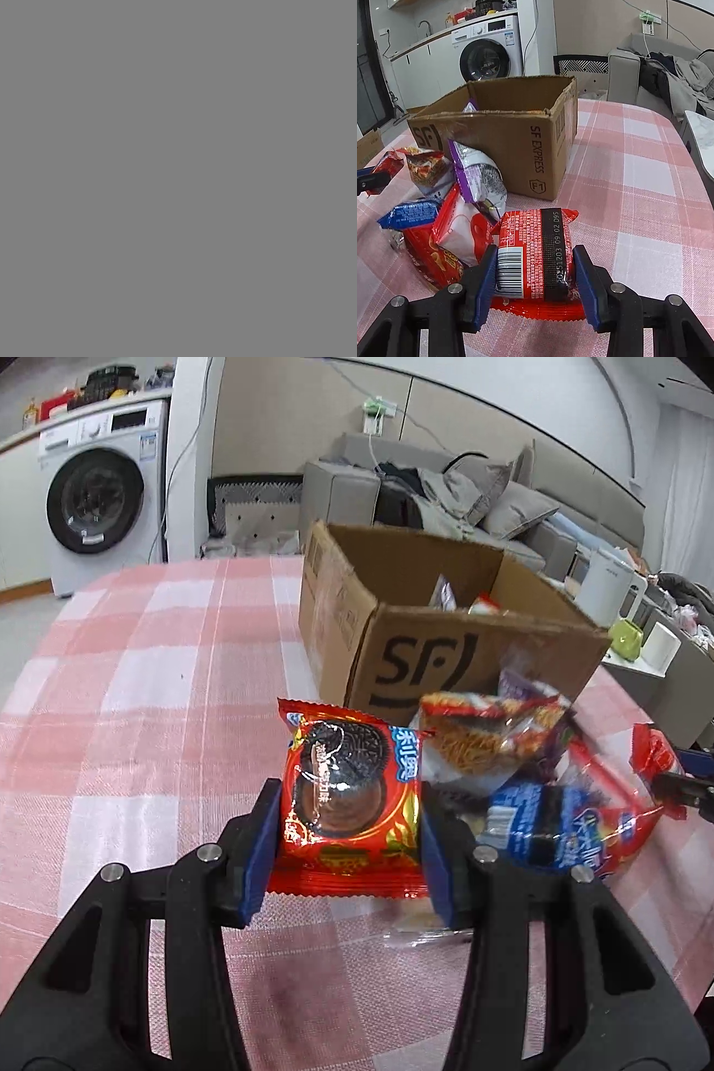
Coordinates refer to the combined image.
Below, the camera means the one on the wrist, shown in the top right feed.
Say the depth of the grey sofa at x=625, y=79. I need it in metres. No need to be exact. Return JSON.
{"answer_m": 1.33}
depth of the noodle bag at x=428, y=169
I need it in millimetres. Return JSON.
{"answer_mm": 212}
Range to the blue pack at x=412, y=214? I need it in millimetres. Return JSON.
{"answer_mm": 185}
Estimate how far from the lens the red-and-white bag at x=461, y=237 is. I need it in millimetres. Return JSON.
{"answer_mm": 161}
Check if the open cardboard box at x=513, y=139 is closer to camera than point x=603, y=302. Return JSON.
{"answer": false}
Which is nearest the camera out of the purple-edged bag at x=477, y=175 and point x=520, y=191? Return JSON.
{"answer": "purple-edged bag at x=477, y=175"}
